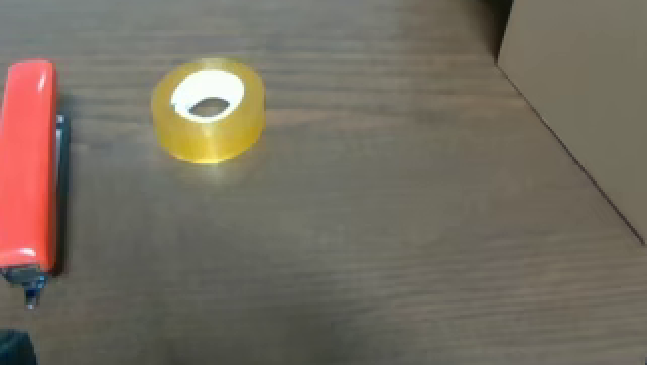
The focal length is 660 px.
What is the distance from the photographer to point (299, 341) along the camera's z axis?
252mm

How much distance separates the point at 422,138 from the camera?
32.9cm

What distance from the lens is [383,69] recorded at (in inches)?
14.30

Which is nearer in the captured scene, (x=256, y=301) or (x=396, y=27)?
(x=256, y=301)

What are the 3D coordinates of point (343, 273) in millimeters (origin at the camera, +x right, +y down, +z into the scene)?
(8, 37, 273)

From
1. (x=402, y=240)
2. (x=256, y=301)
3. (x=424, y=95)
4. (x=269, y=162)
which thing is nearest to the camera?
(x=256, y=301)

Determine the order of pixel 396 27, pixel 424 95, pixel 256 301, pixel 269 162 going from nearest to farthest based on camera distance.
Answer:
pixel 256 301 → pixel 269 162 → pixel 424 95 → pixel 396 27

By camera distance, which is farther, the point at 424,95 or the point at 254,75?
the point at 424,95

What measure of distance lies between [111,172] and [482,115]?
0.614ft

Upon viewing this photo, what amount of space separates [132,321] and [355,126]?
5.65 inches

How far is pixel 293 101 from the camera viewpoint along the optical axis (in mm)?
341

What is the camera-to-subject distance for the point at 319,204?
29.6 cm

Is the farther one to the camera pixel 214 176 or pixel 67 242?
pixel 214 176

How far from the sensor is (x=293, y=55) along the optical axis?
36.7 centimetres

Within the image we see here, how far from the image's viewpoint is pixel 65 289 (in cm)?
26.1

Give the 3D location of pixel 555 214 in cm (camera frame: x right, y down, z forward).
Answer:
(10.6, 1.4, 29.9)

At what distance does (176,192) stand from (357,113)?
102 millimetres

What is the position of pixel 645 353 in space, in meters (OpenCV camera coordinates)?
(0.125, 0.066, 0.255)

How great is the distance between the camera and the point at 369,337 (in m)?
0.25

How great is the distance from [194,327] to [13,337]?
6.46 inches

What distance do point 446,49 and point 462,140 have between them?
0.08m

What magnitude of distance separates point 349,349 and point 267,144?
113 millimetres

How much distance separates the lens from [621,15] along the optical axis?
26.2 cm
